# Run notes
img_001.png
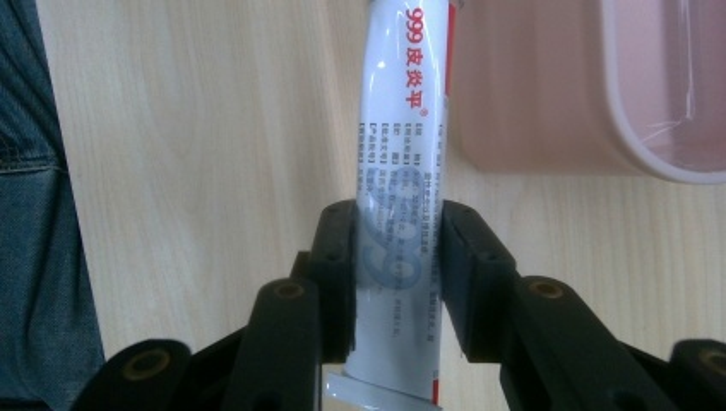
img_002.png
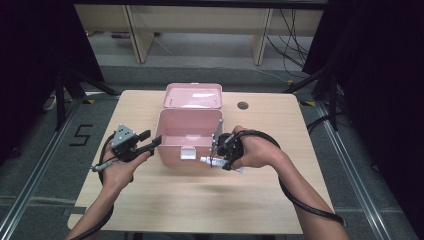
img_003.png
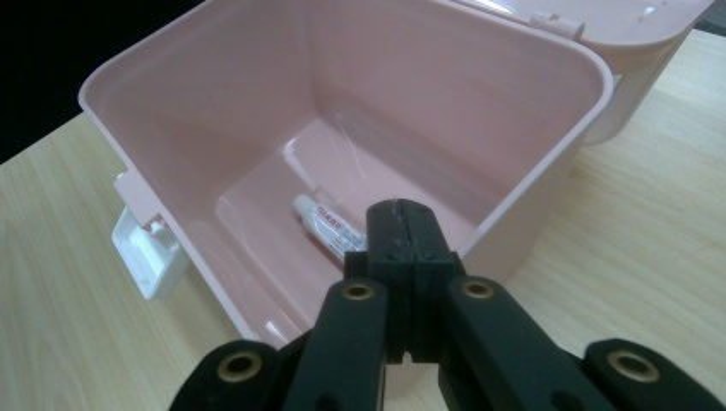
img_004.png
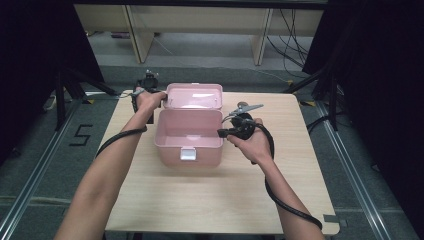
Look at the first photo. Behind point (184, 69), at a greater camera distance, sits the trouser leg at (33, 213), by 50 mm.
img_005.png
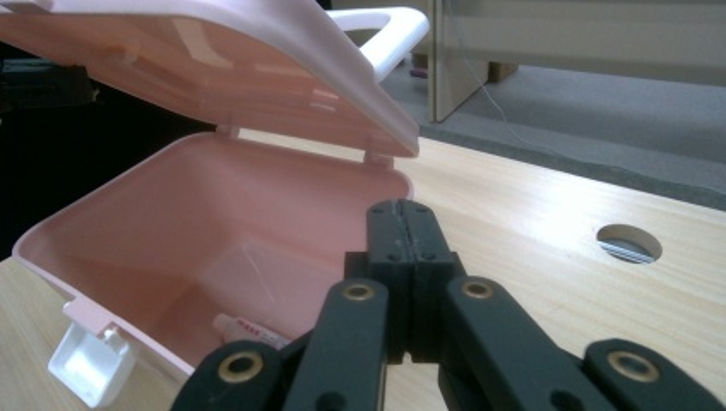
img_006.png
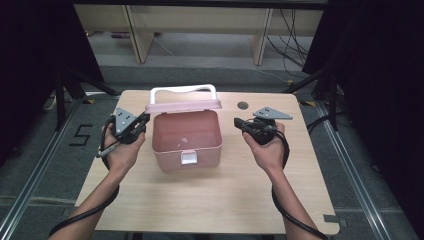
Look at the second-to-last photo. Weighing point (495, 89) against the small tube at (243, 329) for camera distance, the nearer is the small tube at (243, 329).
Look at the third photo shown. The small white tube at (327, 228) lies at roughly 247 mm from the camera.
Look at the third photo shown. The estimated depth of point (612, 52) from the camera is 152 mm.
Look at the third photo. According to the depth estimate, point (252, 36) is 249 mm from the camera.
